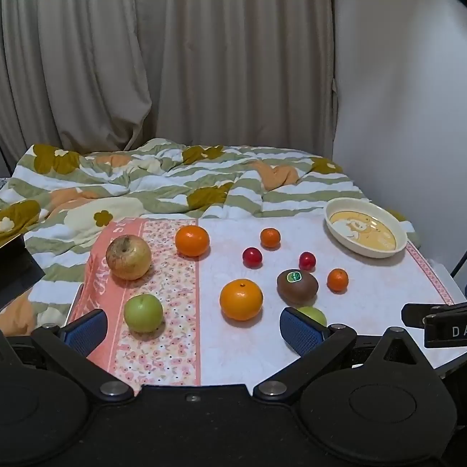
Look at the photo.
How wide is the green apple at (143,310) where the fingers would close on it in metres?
About 0.051 m.

